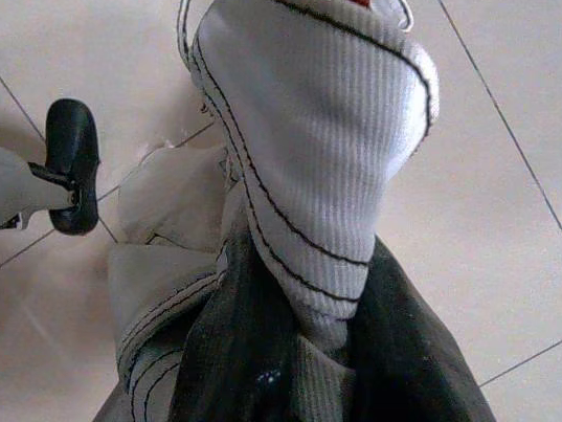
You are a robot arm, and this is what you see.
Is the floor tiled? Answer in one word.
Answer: Yes
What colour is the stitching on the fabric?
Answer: Black
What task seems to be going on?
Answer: A dark gripper seems to be picking up or handling a piece of fabric.
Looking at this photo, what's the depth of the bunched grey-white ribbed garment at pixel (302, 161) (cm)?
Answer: 5.9 cm
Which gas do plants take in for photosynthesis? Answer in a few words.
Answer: Carbon dioxide
